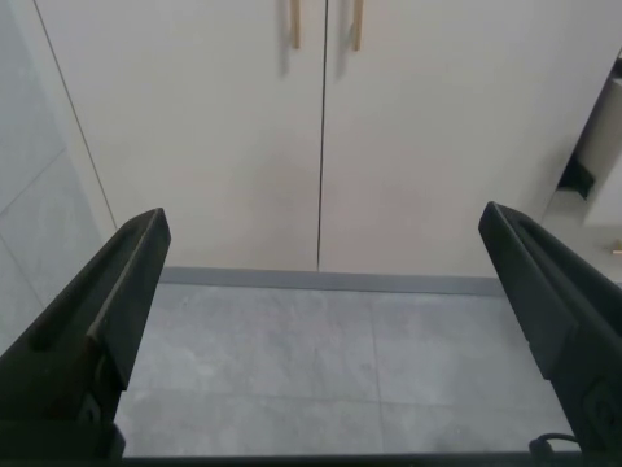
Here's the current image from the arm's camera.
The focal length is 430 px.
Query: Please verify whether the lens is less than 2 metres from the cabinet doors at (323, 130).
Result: Yes
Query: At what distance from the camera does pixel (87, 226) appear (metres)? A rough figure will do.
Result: 0.75 metres
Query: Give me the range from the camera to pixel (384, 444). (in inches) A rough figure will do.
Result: 28 inches
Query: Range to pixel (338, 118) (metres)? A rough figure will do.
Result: 0.64 metres
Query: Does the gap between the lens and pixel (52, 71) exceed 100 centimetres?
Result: No
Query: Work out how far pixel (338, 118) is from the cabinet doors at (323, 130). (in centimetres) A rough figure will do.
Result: 3 centimetres
